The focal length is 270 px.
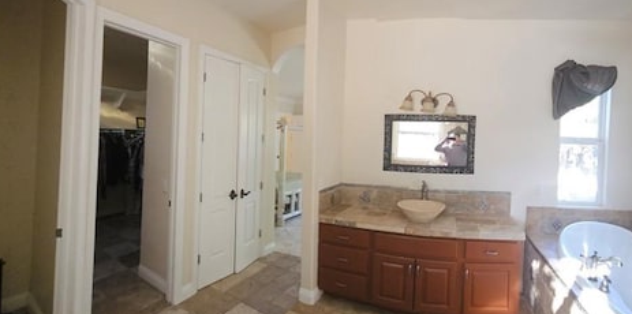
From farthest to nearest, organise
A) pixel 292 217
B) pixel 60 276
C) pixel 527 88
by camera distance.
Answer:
pixel 292 217 > pixel 527 88 > pixel 60 276

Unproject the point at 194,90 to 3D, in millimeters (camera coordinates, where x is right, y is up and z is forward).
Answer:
(-975, 571, 2459)

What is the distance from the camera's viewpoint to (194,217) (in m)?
2.54

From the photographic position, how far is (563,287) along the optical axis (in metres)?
1.54

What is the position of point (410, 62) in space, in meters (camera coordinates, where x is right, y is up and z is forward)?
(0.99, 0.96, 2.54)

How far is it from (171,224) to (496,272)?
8.57 ft

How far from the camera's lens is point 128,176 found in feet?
15.8

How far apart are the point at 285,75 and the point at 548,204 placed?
13.2 feet

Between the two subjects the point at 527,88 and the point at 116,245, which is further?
the point at 116,245

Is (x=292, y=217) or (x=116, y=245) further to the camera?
(x=292, y=217)

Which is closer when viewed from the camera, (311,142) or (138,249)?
(311,142)

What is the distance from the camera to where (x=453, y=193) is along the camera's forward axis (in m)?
2.44

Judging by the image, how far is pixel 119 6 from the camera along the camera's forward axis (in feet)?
6.52

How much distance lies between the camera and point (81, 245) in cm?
186

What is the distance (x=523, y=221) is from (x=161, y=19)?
3532 mm

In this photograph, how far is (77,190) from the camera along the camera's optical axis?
5.91 feet

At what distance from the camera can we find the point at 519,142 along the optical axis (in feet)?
7.45

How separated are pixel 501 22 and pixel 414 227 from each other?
6.91 feet

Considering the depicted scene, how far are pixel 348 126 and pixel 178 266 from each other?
1.94 metres

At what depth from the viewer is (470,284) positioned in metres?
1.91

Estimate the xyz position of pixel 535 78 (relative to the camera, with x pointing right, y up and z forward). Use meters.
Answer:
(2.10, 0.74, 2.19)

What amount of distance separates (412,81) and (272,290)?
2.39 meters

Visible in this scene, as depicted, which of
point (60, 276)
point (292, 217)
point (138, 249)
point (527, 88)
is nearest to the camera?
point (60, 276)
